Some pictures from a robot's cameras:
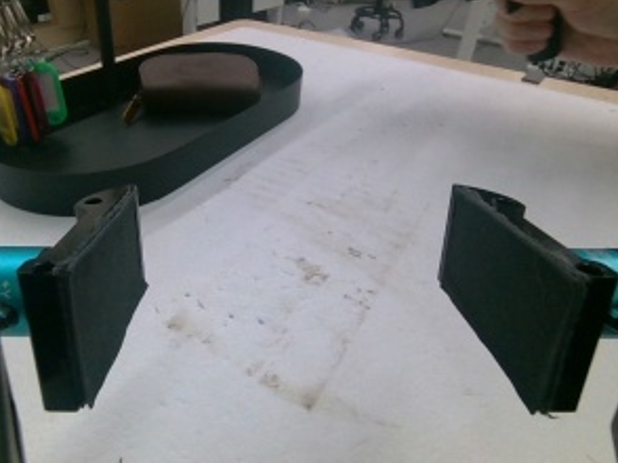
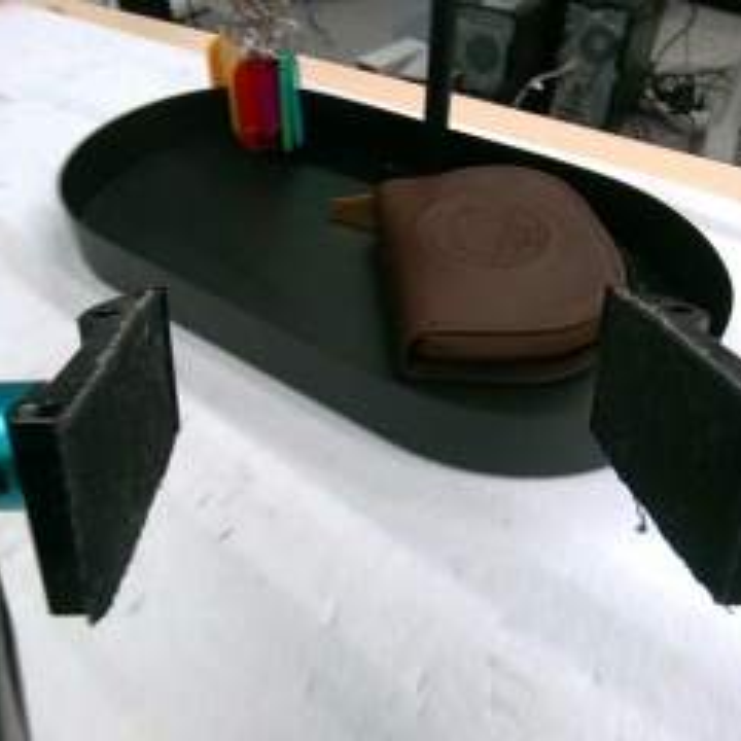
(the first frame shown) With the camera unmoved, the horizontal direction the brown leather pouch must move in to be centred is right.
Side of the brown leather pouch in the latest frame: right.
